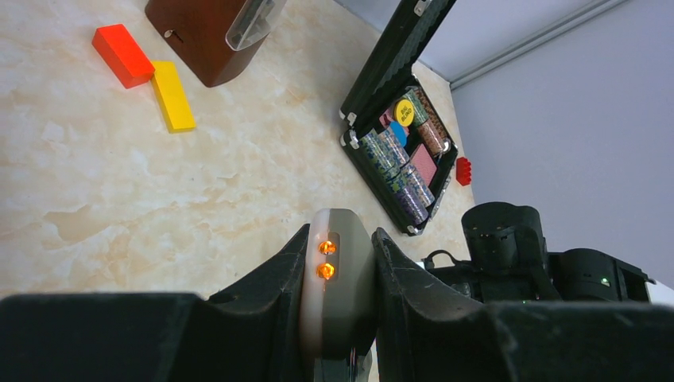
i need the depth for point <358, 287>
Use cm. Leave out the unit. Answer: 9.5
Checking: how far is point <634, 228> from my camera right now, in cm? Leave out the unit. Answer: 66.7
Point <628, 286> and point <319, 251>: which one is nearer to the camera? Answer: point <319, 251>
